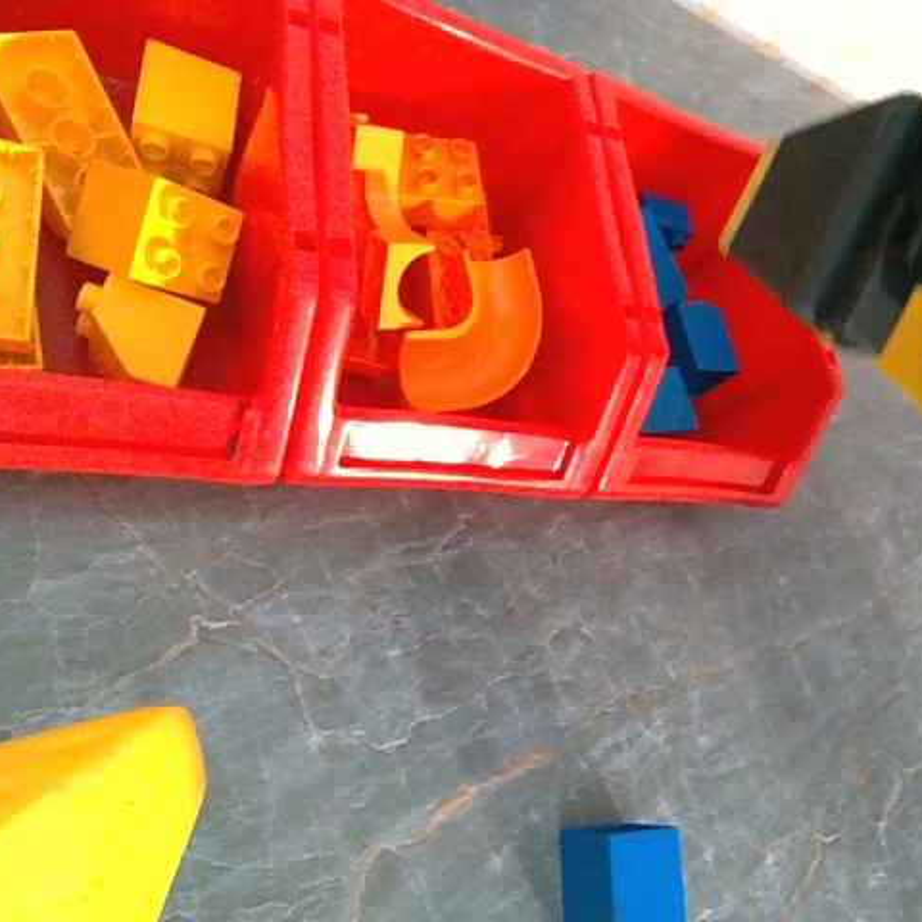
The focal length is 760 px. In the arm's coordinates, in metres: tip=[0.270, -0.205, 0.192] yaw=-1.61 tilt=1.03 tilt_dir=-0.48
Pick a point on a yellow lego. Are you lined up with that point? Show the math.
Yellow lego: pixel (187, 104)
Where the gripper would land if lowered vertically: (231, 786)
Offset right in the picture ≈ -0.061 m
Offset up in the picture ≈ 0.219 m
Picture right, in the arm's axes = (cos(yaw), sin(yaw)) = (cos(-1.61), sin(-1.61)) = (-0.039, -0.999)
Picture up, in the arm's axes = (-sin(yaw), cos(yaw)) = (0.999, -0.039)
Move = offset right · picture right + offset up · picture up = -0.061 · (-0.039, -0.999) + 0.219 · (0.999, -0.039) = (0.221, 0.052) m
Target = tip + move = (0.270, -0.205) + (0.221, 0.052) = (0.491, -0.153) m
Length of the move = √(0.221² + 0.052²) = 0.227 m
Lined up (within 0.02 m)? 0.227 ≥ 0.02, so no
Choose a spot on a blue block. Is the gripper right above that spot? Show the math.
Blue block: pixel (623, 873)
Where the gripper would land if lowered vertically: (231, 786)
Offset right in the picture ≈ 0.125 m
Offset up in the picture ≈ -0.026 m
Picture right, in the arm's axes = (cos(yaw), sin(yaw)) = (cos(-1.61), sin(-1.61)) = (-0.039, -0.999)
Picture up, in the arm's axes = (-sin(yaw), cos(yaw)) = (0.999, -0.039)
Move = offset right · picture right + offset up · picture up = 0.125 · (-0.039, -0.999) + (-0.026) · (0.999, -0.039) = (-0.031, -0.124) m
Target = tip + move = (0.270, -0.205) + (-0.031, -0.124) = (0.239, -0.329) m
Length of the move = √((-0.031)² + (-0.124)²) = 0.128 m
Lined up (within 0.02 m)? 0.128 ≥ 0.02, so no
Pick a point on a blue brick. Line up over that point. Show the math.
Blue brick: pixel (669, 212)
Where the gripper would land if lowered vertically: (231, 786)
Offset right in the picture ≈ 0.162 m
Offset up in the picture ≈ 0.280 m
Picture right, in the arm's axes = (cos(yaw), sin(yaw)) = (cos(-1.61), sin(-1.61)) = (-0.039, -0.999)
Picture up, in the arm's axes = (-sin(yaw), cos(yaw)) = (0.999, -0.039)
Move = offset right · picture right + offset up · picture up = 0.162 · (-0.039, -0.999) + 0.280 · (0.999, -0.039) = (0.273, -0.173) m
Target = tip + move = (0.270, -0.205) + (0.273, -0.173) = (0.543, -0.378) m
Length of the move = √(0.273² + (-0.173)²) = 0.323 m
Lined up already (within 0.02 m)? 0.323 ≥ 0.02, so no
